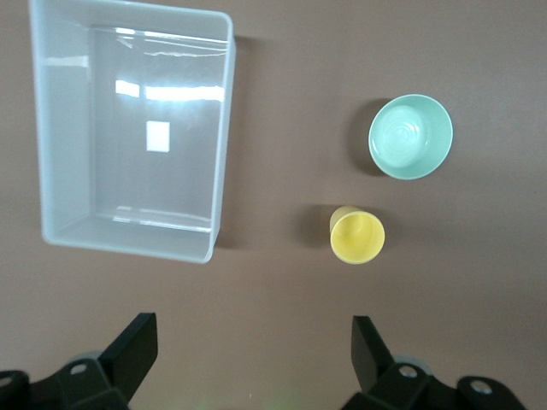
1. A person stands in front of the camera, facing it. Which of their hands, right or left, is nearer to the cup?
Left.
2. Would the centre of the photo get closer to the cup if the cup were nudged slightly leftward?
Yes.
